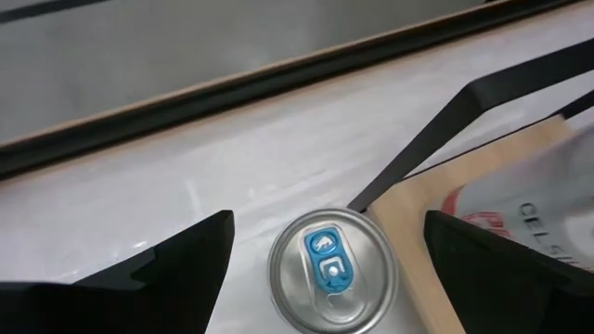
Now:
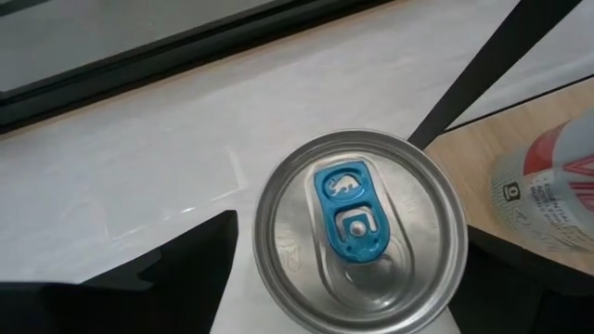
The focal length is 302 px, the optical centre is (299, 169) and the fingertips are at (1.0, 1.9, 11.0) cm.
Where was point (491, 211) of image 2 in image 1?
[422, 245]
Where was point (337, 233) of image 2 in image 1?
[320, 274]
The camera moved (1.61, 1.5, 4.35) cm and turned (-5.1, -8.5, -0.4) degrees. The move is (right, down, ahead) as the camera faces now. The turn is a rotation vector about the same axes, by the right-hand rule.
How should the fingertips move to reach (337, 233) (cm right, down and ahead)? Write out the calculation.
Match in image 1: (320, 274)
Lens distortion: small
Corrected for the turn = (320, 274) rotated by (5.1, 8.5, 0.4) degrees = (364, 247)
Shift in x = 364 − 337 = 27 px
Pixels from centre = 364 − 299 = 65 px
Depth = (focal length × move right − pixels from centre × move ahead) / shift = (302 × 1.61 − 65 × 4.35) / 27 = (486.22 − 282.75) / 27 = 203.47 / 27 = 7.5 cm
Right of the camera = (x − centre x) × depth / focal length = (337 − 299) × 7.5 / 302 = 0.9 cm
Down from the camera = (y − centre y) × depth / focal length = (233 − 169) × 7.5 / 302 = 1.6 cm
Offset = (right, down, depth) − fingertips = (0.9, 1.6, 7.5) − (1.0, 1.9, 11.0) = (-0.1, -0.3, -3.5) cm
Between the fingers? maybe
